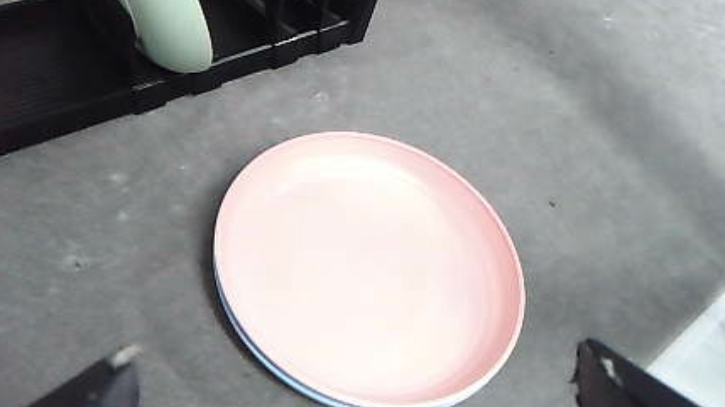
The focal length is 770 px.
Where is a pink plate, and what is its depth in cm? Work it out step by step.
Pixel: (367, 267)
Edge pixels: (224, 199), (512, 344)
Span in the image = sqrt((512 - 224)^2 + (344 - 199)^2) = 322 px
Real span ≈ 20.2 cm
Depth = focal length * real span / span in the image = 770 * 20.2 / 322 = 48.3 cm
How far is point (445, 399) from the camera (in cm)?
44.2
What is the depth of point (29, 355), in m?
0.417
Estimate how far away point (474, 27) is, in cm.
71.5
